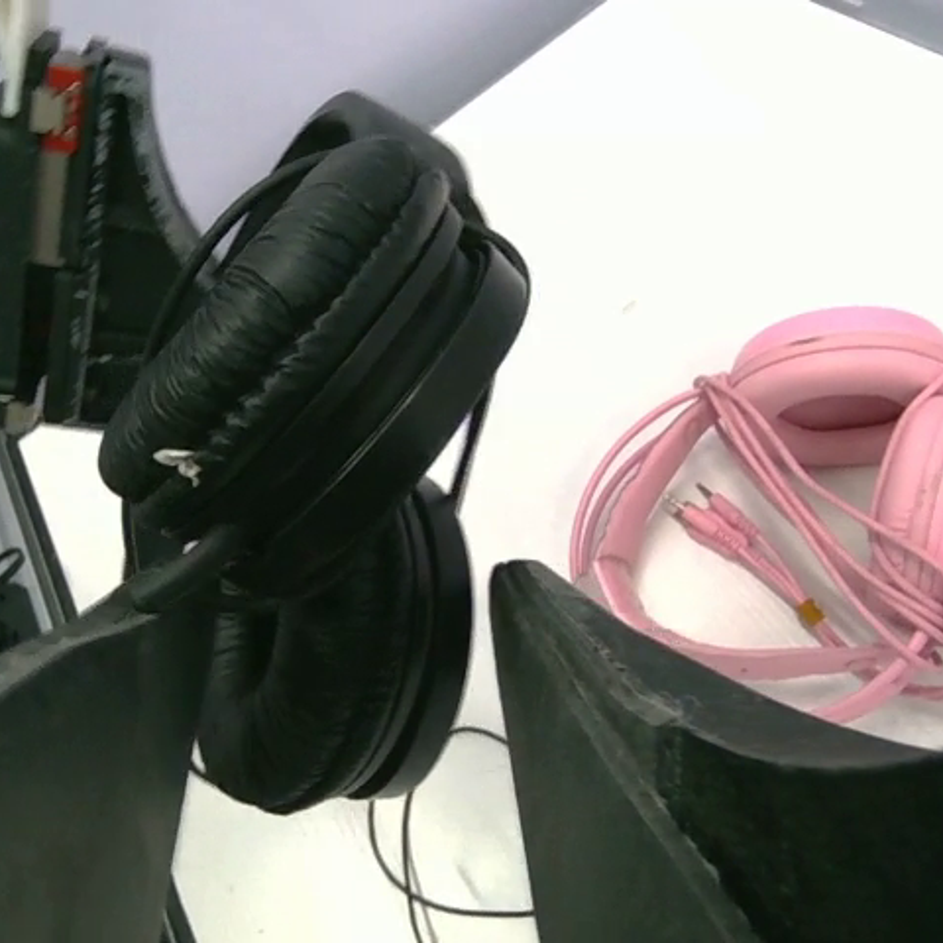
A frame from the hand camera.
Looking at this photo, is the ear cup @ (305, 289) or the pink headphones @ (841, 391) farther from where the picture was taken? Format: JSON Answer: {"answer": "pink headphones"}
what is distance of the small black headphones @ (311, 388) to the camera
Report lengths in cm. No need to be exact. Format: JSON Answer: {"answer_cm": 13}
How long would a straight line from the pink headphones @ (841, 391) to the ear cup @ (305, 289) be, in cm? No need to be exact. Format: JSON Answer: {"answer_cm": 34}
